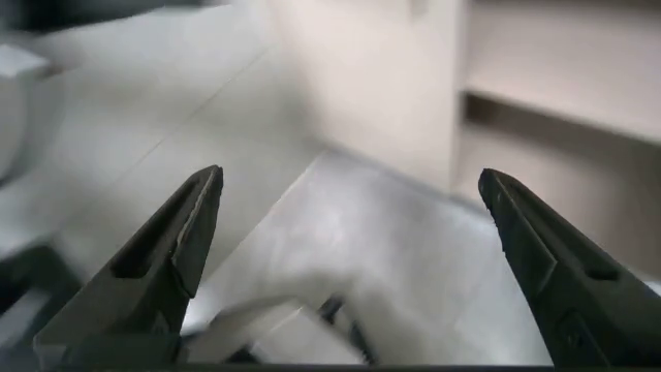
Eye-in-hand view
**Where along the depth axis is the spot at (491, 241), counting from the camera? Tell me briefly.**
Maybe 75.5 cm.

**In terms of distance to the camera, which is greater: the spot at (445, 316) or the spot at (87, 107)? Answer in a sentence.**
The more distant is the spot at (445, 316).

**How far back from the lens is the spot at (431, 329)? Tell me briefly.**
About 69.3 cm from the camera.

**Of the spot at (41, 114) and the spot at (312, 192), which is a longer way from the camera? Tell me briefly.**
Probably the spot at (312, 192).

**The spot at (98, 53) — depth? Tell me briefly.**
Somewhere near 50.6 cm.

